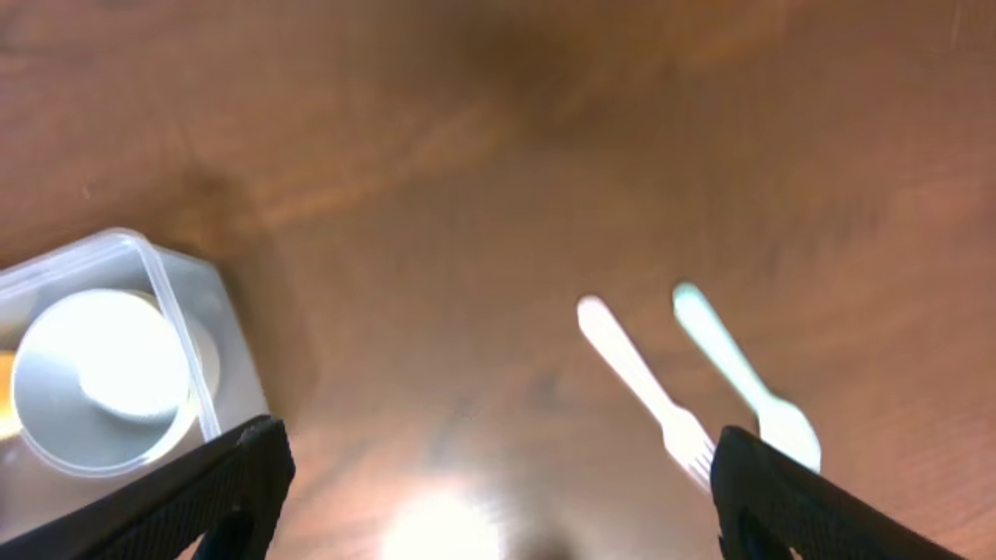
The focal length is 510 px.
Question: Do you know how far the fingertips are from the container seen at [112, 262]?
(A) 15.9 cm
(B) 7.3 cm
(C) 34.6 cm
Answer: C

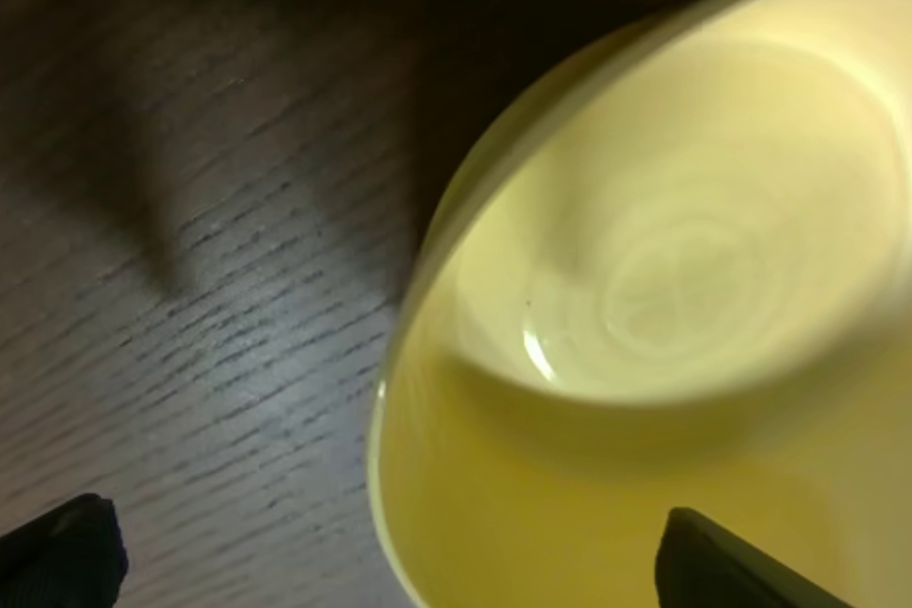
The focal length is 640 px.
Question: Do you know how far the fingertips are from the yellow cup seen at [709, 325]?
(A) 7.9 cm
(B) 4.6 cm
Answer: A

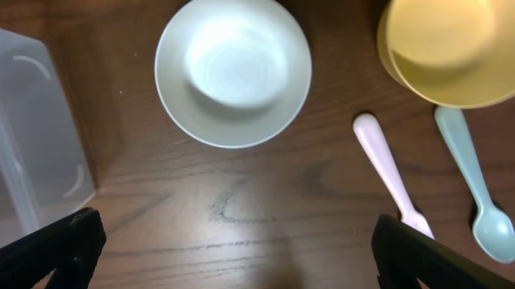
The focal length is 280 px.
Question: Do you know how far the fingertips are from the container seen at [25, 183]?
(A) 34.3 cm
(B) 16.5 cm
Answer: B

